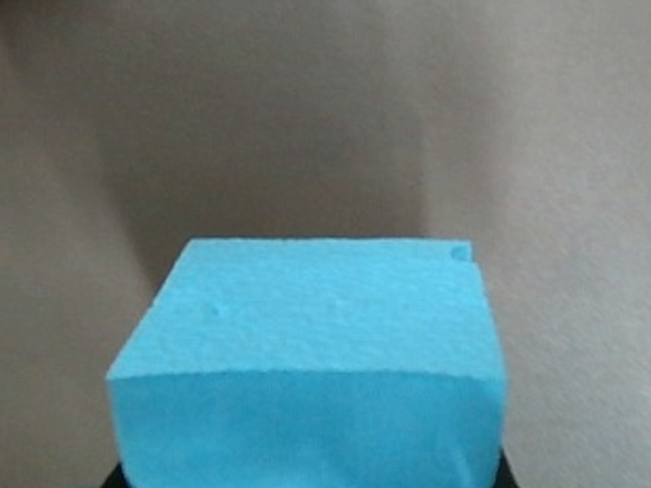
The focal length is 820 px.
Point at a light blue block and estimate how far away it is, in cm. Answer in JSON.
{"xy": [309, 388], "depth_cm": 11.8}
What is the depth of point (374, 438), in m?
0.120
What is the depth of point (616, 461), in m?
0.212
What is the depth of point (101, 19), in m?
0.195
